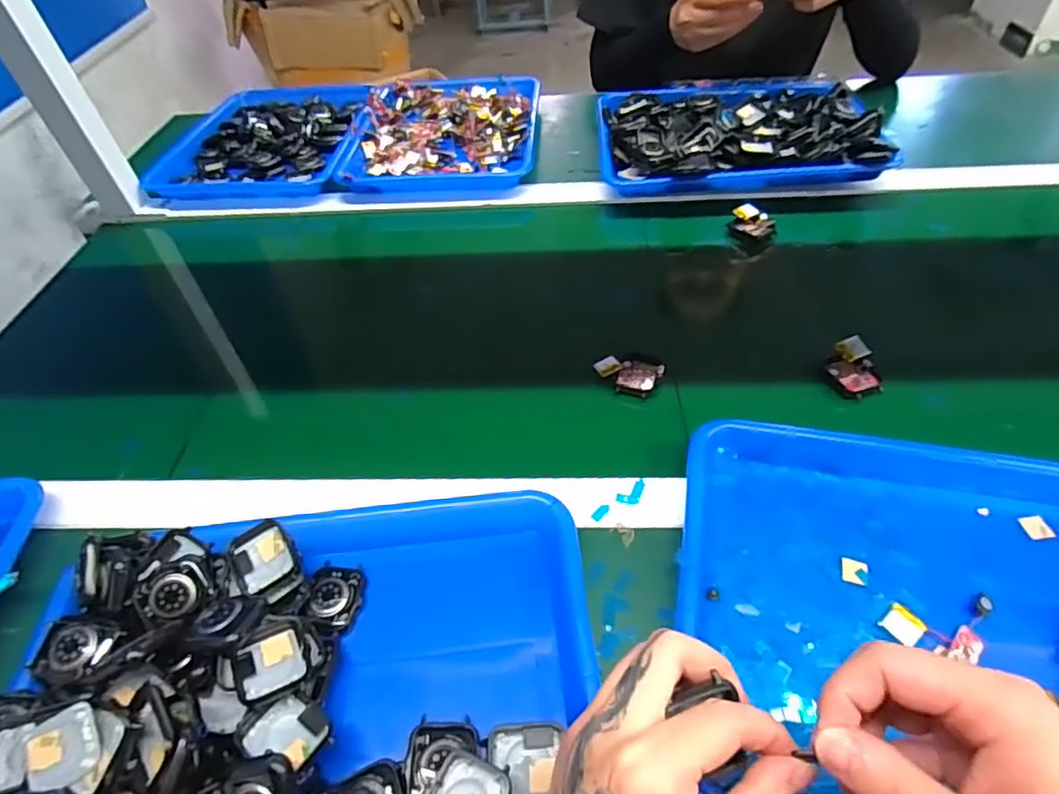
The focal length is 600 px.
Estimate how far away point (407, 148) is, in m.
0.792
